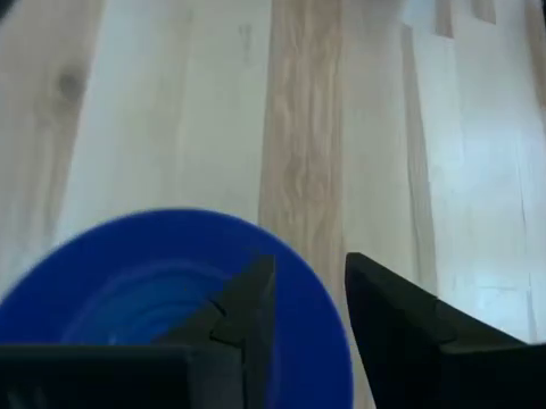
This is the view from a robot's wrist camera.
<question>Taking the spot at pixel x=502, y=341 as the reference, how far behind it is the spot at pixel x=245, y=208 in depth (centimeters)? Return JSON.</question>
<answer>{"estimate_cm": 13.8}</answer>
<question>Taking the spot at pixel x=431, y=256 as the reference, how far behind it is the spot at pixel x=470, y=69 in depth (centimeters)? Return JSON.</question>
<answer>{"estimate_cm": 5.4}</answer>
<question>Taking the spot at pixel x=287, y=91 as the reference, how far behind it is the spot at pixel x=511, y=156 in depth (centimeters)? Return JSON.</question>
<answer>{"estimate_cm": 4.9}</answer>
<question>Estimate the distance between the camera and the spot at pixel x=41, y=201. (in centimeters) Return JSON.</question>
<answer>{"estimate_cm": 16.6}</answer>
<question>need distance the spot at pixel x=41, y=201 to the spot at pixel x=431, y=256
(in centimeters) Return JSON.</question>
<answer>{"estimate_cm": 21.4}</answer>
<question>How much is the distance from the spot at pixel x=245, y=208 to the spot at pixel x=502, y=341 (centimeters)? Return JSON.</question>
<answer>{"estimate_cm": 14.8}</answer>
